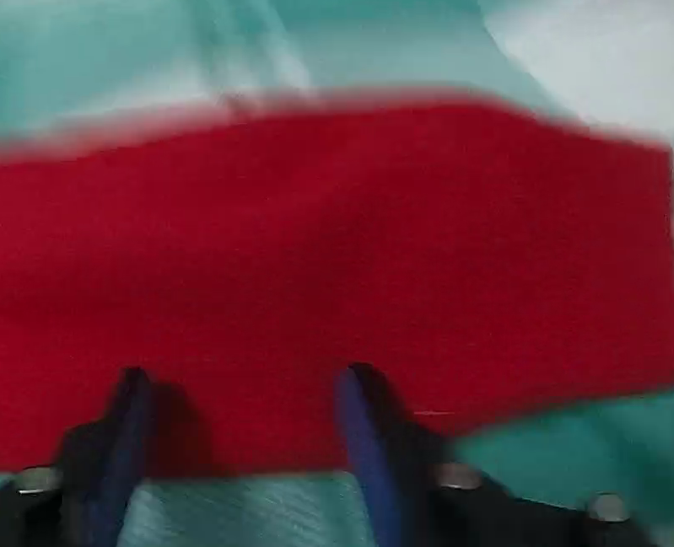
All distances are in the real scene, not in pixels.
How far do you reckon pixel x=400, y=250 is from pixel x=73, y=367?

Around 9.1cm, point to point.

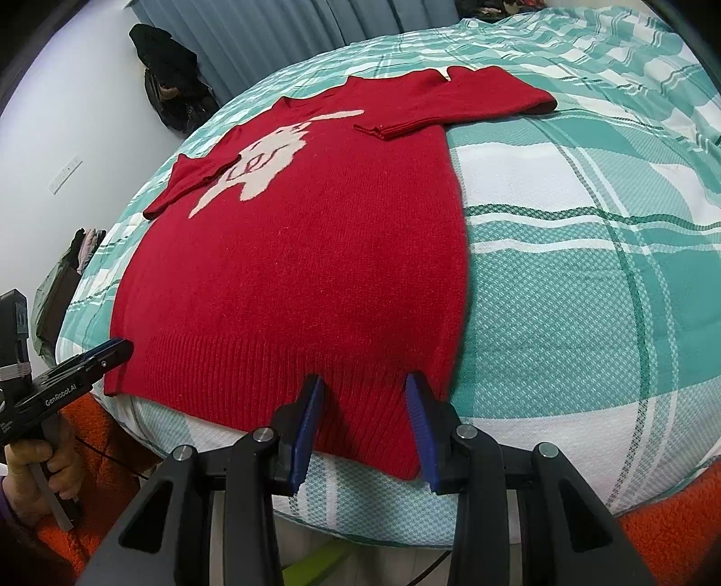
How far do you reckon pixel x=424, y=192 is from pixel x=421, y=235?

Around 3.3cm, point to point.

